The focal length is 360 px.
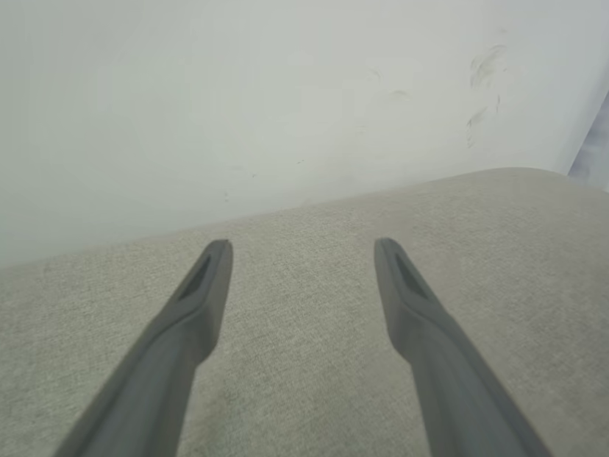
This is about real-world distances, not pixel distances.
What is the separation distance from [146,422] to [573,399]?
0.655ft

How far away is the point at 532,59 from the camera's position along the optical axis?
0.630m

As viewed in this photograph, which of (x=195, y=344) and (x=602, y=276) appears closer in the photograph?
(x=195, y=344)

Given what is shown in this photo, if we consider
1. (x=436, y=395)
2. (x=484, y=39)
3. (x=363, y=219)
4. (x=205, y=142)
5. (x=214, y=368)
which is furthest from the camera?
(x=484, y=39)

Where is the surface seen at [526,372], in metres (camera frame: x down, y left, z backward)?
(0.075, -0.116, -0.181)

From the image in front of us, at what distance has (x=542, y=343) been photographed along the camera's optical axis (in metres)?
0.198

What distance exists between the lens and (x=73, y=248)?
0.397 meters

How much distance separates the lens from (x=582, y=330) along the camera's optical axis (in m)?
0.210

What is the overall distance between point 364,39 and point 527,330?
15.63 inches

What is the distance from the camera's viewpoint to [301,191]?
0.526m

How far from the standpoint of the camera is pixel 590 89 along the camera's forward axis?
765 millimetres

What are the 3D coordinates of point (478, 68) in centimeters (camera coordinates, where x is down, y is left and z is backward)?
(-26.6, -28.8, -57.6)

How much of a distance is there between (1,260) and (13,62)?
0.642ft

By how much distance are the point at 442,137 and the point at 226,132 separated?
0.386 m

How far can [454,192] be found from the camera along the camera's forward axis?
0.397 m

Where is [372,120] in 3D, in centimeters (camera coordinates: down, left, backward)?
(-16.0, -10.0, -52.5)

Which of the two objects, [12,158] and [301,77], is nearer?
[12,158]

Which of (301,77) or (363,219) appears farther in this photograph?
(301,77)

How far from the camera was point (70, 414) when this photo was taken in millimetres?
151

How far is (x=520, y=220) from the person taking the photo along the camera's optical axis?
13.10 inches

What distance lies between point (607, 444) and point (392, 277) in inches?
6.09

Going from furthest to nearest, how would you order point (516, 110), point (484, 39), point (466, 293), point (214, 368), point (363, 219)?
point (516, 110) → point (484, 39) → point (363, 219) → point (466, 293) → point (214, 368)

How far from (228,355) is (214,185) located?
0.997ft
